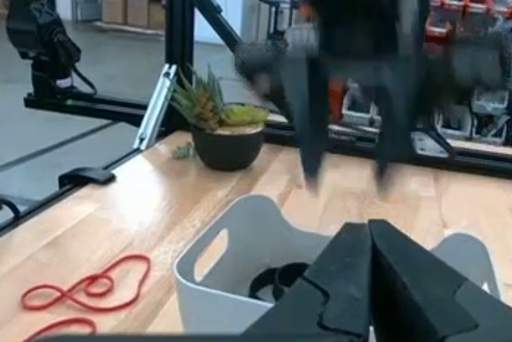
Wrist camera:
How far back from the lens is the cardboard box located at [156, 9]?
Around 481.0 cm.
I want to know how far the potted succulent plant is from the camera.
Around 60.8 cm.
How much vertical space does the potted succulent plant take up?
Around 10.0 cm.
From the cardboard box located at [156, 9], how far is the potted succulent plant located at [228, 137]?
Around 470.7 cm.
